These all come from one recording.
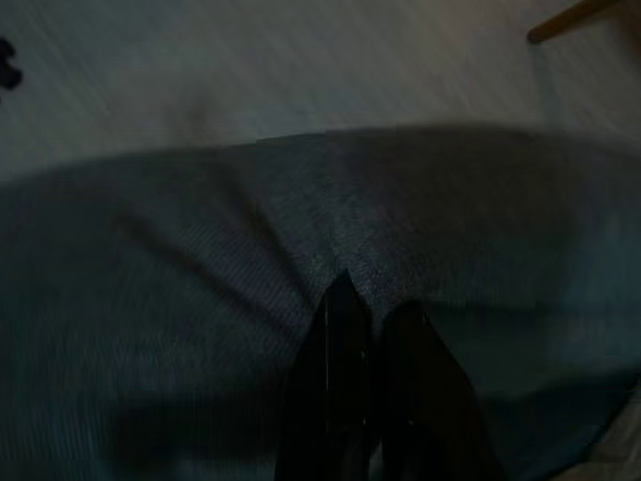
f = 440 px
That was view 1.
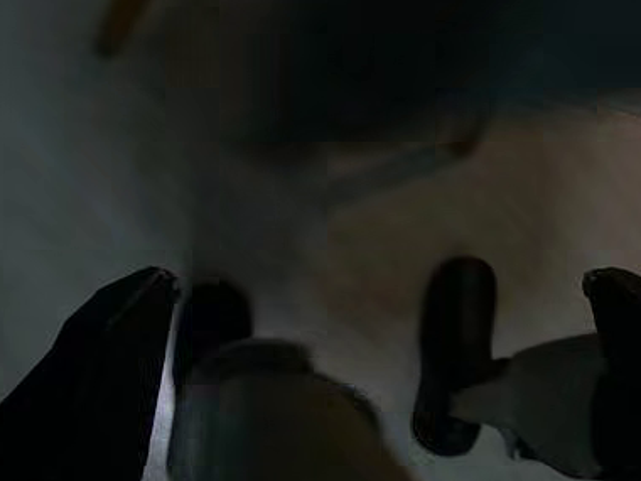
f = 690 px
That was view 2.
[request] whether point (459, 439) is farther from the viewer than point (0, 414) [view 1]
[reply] No
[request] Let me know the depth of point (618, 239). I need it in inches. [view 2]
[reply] About 26.7 inches
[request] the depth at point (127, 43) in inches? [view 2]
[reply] About 23.0 inches
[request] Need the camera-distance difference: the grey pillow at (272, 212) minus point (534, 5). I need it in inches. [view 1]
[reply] About -19.8 inches
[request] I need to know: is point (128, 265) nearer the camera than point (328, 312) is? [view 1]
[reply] No
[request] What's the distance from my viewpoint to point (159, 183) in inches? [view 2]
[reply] About 23.2 inches
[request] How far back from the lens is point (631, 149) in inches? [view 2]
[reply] About 26.8 inches
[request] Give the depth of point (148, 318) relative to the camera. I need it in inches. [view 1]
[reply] About 3.9 inches
